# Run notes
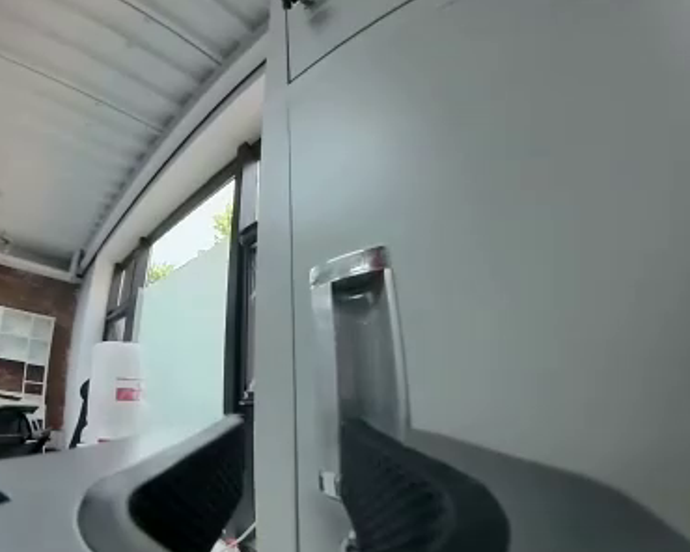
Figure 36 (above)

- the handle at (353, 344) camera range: 5in
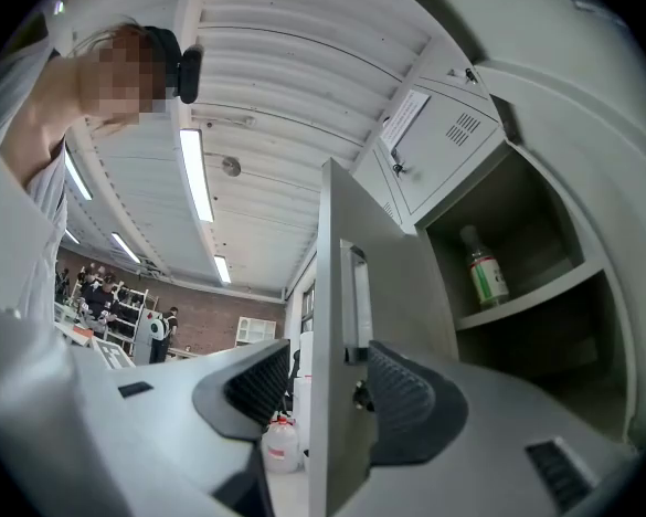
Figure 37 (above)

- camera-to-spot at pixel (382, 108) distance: 46in
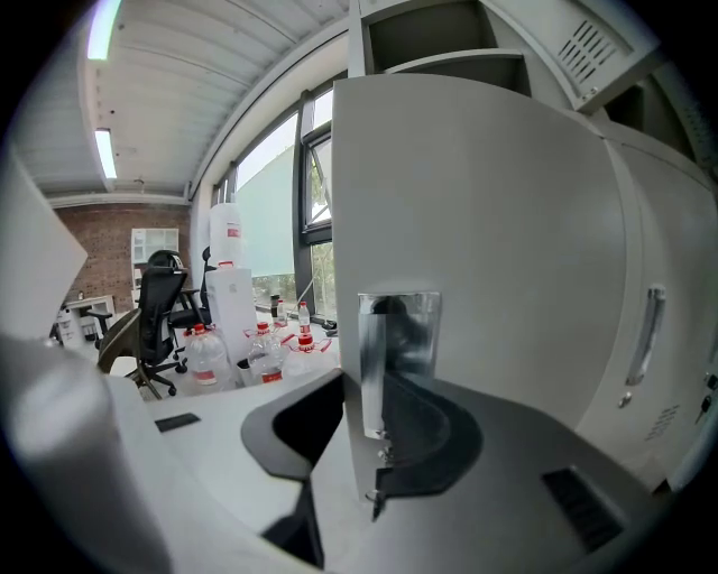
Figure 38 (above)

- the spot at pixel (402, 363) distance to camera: 4in
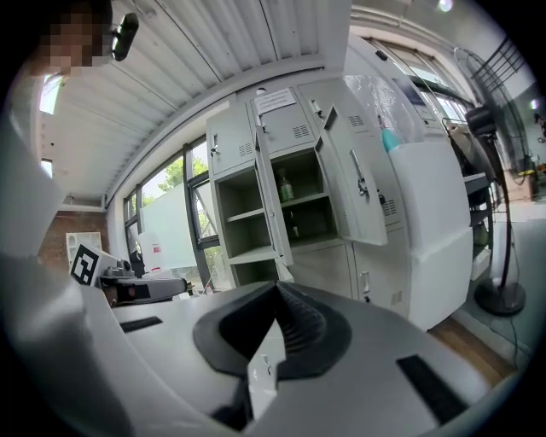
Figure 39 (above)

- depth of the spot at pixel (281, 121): 22in
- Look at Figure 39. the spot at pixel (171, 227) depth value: 67in
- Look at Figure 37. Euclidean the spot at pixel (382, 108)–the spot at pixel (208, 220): 91in
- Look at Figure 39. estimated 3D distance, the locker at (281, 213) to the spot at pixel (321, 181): 19in
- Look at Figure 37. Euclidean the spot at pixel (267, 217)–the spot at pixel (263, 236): 20in
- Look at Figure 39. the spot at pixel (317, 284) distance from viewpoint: 20in
